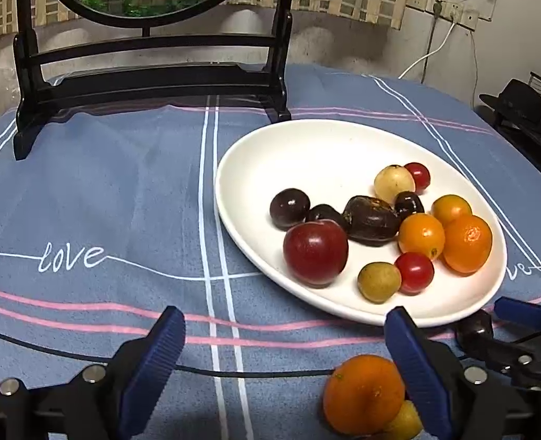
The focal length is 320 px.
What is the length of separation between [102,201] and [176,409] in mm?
187

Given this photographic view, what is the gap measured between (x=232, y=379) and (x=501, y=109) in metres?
1.29

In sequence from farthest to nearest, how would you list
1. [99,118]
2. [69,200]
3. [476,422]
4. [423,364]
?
[99,118]
[69,200]
[423,364]
[476,422]

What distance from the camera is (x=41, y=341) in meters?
0.15

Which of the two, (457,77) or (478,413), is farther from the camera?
(457,77)

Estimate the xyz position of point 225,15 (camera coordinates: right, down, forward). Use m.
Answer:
(-0.148, -0.644, 0.868)

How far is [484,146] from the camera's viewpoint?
410 mm

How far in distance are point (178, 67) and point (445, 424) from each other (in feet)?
1.40

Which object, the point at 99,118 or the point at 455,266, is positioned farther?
the point at 99,118

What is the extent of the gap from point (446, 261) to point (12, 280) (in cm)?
34.3

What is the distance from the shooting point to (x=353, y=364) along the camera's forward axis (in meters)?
0.14

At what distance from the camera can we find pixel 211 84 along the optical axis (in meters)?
0.39

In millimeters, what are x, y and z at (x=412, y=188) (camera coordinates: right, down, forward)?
(128, -29, 269)

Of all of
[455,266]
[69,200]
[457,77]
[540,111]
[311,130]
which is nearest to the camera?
[455,266]

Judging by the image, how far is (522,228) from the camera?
28.1 cm

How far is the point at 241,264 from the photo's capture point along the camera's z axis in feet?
0.72

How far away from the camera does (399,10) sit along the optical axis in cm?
76.8

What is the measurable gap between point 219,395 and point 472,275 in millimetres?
209

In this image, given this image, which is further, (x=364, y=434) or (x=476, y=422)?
(x=364, y=434)

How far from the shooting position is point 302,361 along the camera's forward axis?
0.17m

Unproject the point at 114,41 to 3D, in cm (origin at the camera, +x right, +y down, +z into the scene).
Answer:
(-19.3, -21.9, 31.8)

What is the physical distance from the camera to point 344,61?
1007 millimetres

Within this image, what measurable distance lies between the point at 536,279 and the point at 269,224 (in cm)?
25.5
